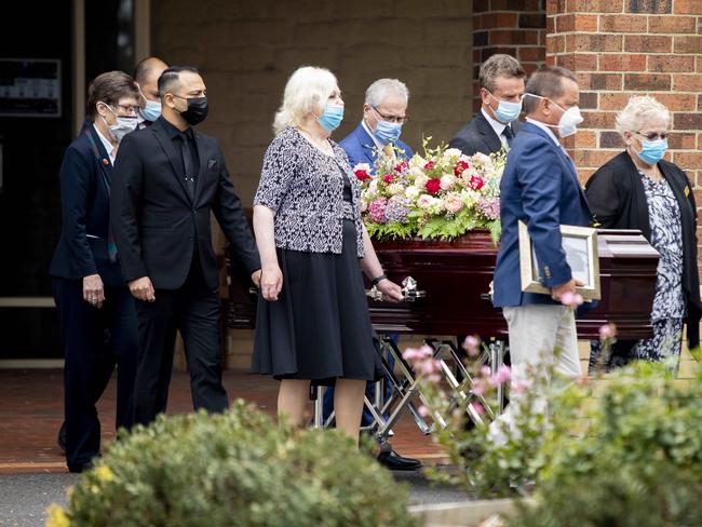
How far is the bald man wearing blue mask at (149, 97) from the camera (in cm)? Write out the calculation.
Opposite edges: (152, 56), (141, 128)
True size: about 37.6 cm
Size in pixels = sqrt((152 - 141)^2 + (128 - 56)^2) = 73 px
Focal length: about 3270 px
Depth = focal length * true size / size in pixels = 3270 * 37.6 / 73 = 1684.3 cm
